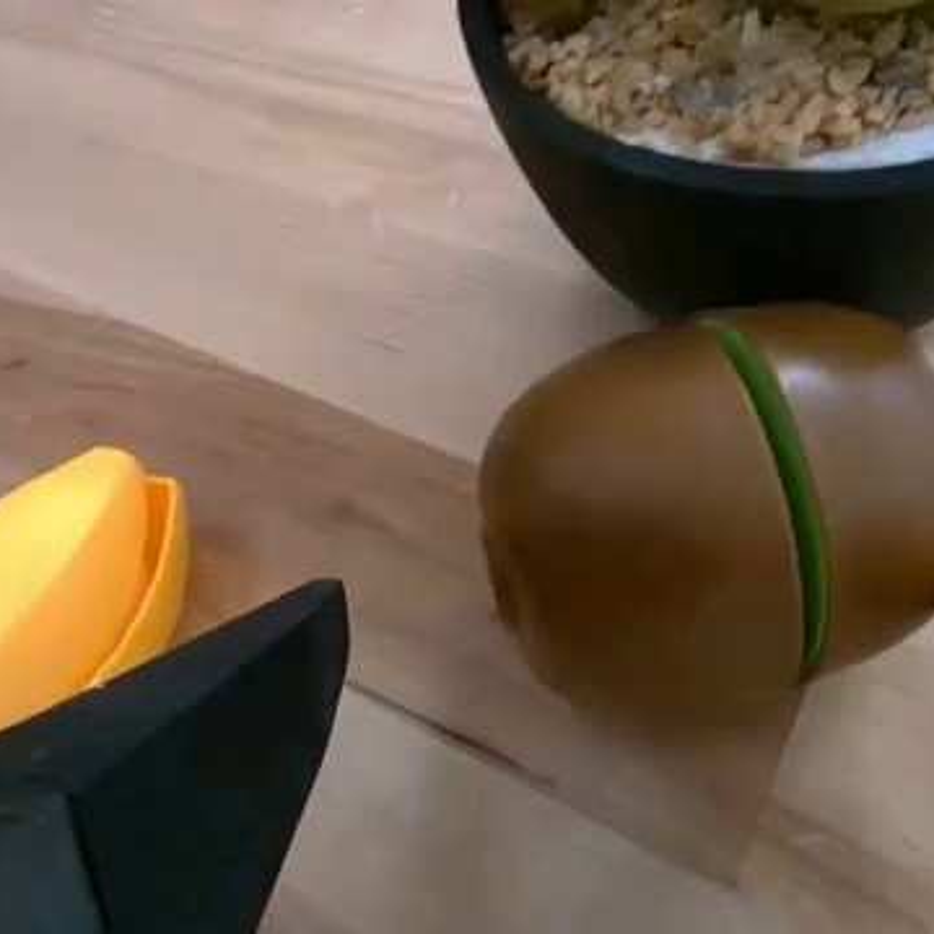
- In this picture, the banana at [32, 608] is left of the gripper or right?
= left
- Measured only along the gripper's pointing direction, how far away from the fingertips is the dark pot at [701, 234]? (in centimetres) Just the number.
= 1.3
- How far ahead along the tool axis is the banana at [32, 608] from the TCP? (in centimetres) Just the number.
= 0.8
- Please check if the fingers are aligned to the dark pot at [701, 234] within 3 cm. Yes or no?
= no
